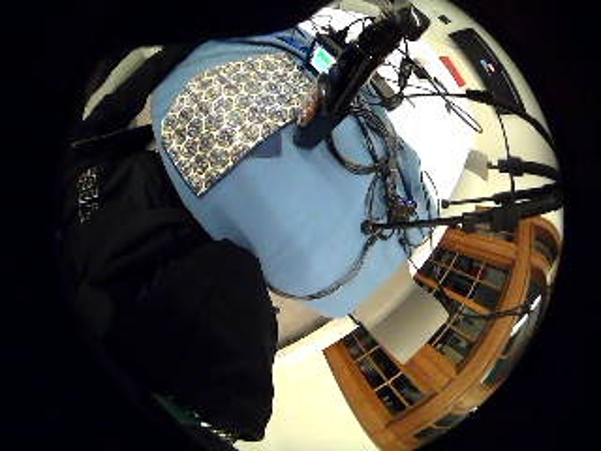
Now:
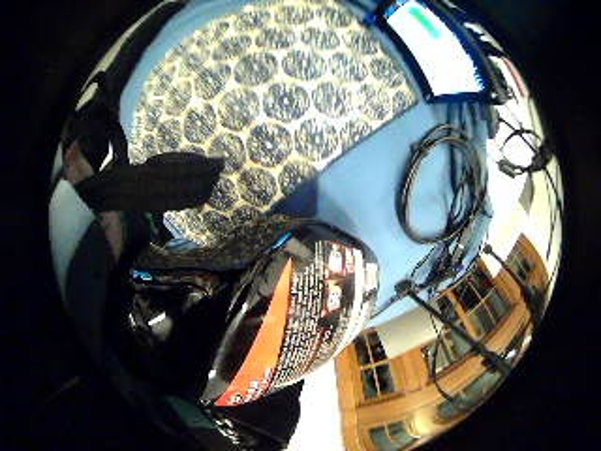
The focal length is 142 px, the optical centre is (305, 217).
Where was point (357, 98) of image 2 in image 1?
[295, 101]
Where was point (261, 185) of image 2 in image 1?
[251, 132]
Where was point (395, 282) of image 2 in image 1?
[357, 219]
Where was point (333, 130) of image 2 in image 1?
[285, 111]
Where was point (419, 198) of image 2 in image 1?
[342, 143]
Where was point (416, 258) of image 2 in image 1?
[363, 191]
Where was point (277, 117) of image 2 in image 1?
[260, 106]
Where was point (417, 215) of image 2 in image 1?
[345, 153]
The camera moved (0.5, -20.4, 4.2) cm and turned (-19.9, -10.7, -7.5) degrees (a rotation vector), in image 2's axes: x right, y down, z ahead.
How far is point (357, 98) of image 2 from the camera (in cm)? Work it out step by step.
Same point in image 1: (295, 101)
Lens distortion: too large to triangulate
Depth ≈ 10.0 cm
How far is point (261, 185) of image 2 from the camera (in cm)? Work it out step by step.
Same point in image 1: (251, 132)
Lens distortion: too large to triangulate
Depth ≈ 12.9 cm
